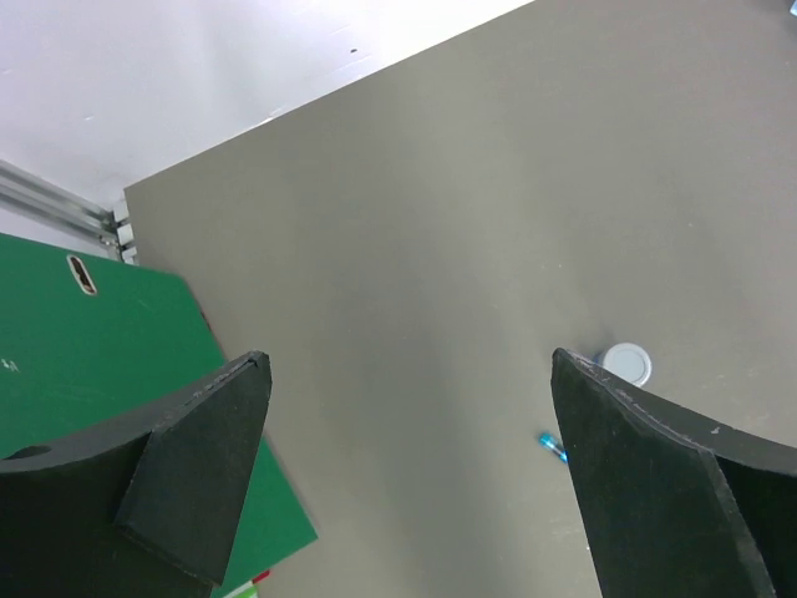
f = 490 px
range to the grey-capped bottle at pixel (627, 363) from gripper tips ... 24.0 centimetres
